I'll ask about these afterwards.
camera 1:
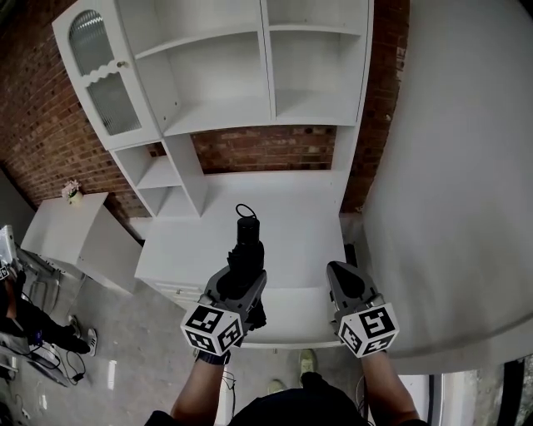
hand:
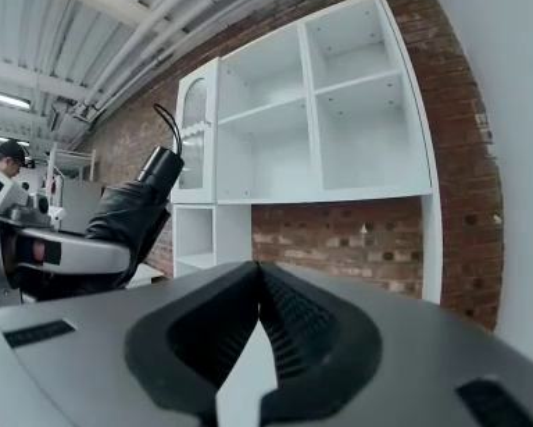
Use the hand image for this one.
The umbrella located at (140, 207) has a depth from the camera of 177 mm.
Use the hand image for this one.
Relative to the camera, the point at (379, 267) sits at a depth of 773 mm.
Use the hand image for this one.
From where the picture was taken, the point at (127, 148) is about 1829 mm away.
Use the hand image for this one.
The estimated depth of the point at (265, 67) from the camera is 799 mm.
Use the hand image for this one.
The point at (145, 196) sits 180 mm from the camera.
